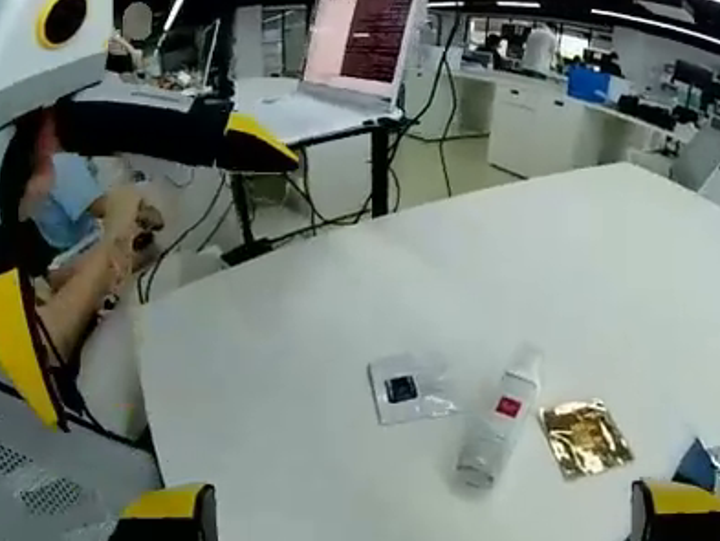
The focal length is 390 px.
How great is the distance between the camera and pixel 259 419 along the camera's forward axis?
273mm

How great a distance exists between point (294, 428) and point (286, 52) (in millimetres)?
5712

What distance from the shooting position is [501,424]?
0.728 ft

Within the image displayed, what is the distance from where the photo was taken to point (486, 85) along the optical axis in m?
3.291

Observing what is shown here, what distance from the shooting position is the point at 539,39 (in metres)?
3.268

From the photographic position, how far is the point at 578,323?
33.7cm

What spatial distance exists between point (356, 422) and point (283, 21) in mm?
5809

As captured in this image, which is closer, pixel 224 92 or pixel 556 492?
pixel 556 492

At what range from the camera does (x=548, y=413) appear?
253 mm

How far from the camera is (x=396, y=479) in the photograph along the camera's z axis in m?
0.224

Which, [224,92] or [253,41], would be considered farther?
[253,41]

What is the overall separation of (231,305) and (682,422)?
17.58 inches

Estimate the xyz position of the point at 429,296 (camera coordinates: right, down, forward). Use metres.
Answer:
(0.070, 0.026, 0.388)

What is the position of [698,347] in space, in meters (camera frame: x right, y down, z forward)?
(0.354, 0.072, 0.286)

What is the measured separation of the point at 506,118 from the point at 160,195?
236.3 cm

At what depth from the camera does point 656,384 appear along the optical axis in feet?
0.851

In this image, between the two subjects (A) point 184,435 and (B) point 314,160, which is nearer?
(A) point 184,435

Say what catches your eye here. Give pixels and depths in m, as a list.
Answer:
- laptop [367, 41]: 0.554 m
